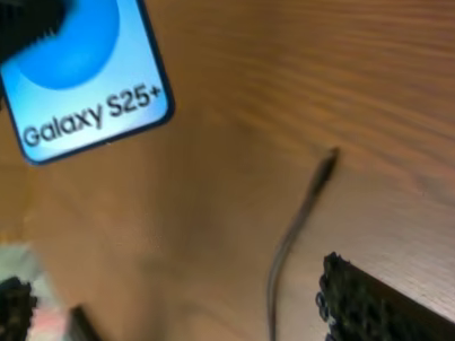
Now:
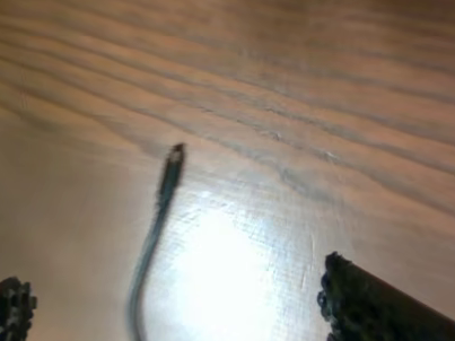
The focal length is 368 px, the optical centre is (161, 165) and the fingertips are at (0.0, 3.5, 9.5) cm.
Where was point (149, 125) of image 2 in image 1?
[316, 133]
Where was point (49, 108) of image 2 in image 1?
[253, 119]
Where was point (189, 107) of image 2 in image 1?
[349, 121]
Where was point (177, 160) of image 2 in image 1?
[331, 161]
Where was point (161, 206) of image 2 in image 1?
[311, 194]
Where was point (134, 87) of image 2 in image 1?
[313, 106]
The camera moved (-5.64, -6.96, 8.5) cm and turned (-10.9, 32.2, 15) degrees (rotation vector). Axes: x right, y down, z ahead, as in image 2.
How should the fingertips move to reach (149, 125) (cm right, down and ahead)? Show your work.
In image 1: (316, 133)
Lens distortion: small
Without the rotation = (316, 133) rotated by (10.9, -32.2, -15) degrees = (81, 52)
Disparity in y = 52 - 125 = -73 px
Pixels from centre = 52 - 165 = -113 px
Depth = (focal length * move down - pixels from centre * move ahead) / disparity = (368 * (-6.96) - (-113) * 8.5) / (-73) = (-2561.28 - (-960.5)) / (-73) = -1600.78 / (-73) = 21.9 cm
Right of the camera = (x - centre x) * depth / focal length = (149 - 161) * 21.9 / 368 = -0.7 cm
Down from the camera = (y - centre y) * depth / focal length = (125 - 165) * 21.9 / 368 = -2.4 cm
Offset = (right, down, depth) - fingertips = (-0.7, -2.4, 21.9) - (0.0, 3.5, 9.5) = (-0.7, -5.9, 12.4) cm
Between the fingers? no
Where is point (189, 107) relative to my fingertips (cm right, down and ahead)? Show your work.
In image 1: (349, 121)
Lens distortion: small
Without the rotation = (349, 121) rotated by (10.9, -32.2, -15) degrees = (107, 36)
Disparity in x = 107 - 189 = -82 px
Pixels from centre = 107 - 161 = -54 px
Depth = (focal length * move right - pixels from centre * move ahead) / disparity = (368 * (-5.64) - (-54) * 8.5) / (-82) = (-2075.52 - (-459)) / (-82) = -1616.52 / (-82) = 19.7 cm
Right of the camera = (x - centre x) * depth / focal length = (189 - 161) * 19.7 / 368 = 1.5 cm
Down from the camera = (y - centre y) * depth / focal length = (107 - 165) * 19.7 / 368 = -3.1 cm
Offset = (right, down, depth) - fingertips = (1.5, -3.1, 19.7) - (0.0, 3.5, 9.5) = (1.5, -6.6, 10.2) cm
Between the fingers? no
